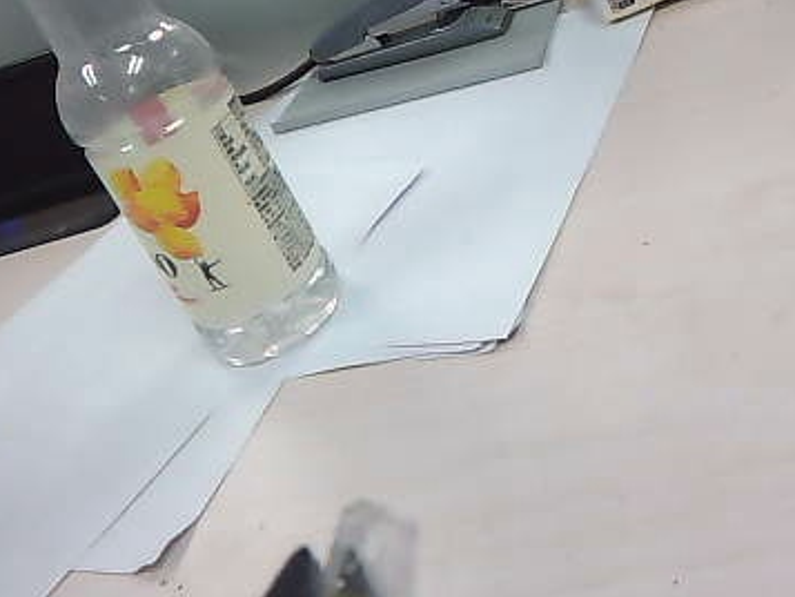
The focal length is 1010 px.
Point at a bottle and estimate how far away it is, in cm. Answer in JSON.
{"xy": [150, 108], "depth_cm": 37.6}
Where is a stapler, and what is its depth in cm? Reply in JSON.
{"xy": [421, 16], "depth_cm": 64.1}
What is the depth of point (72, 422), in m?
0.45
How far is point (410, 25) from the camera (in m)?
0.65
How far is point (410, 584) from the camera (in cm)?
29.7
